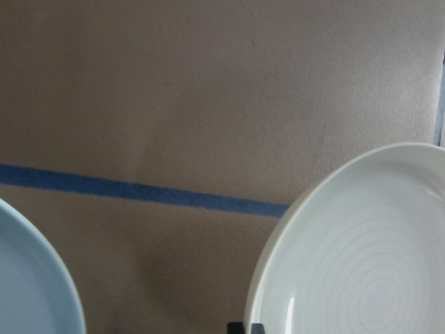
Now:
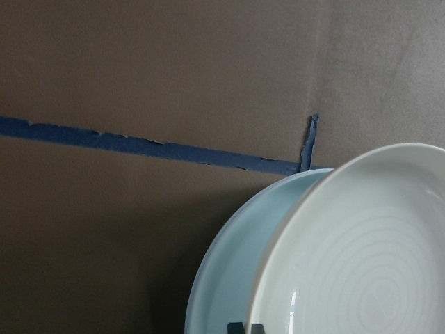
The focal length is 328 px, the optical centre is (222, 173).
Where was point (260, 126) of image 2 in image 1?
out of view
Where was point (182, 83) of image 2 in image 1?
out of view
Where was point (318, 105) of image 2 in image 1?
out of view
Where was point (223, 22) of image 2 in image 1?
out of view
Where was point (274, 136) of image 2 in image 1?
out of view
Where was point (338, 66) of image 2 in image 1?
out of view
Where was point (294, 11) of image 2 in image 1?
out of view
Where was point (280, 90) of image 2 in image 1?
out of view
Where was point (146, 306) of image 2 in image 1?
out of view
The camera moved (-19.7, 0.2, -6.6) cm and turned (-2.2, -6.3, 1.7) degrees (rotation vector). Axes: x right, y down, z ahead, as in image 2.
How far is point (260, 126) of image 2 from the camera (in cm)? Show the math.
In image 1: out of view, so can't triangulate
Estimated depth ≈ 21.6 cm
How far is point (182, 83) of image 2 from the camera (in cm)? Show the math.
In image 1: out of view, so can't triangulate
Estimated depth ≈ 19.8 cm
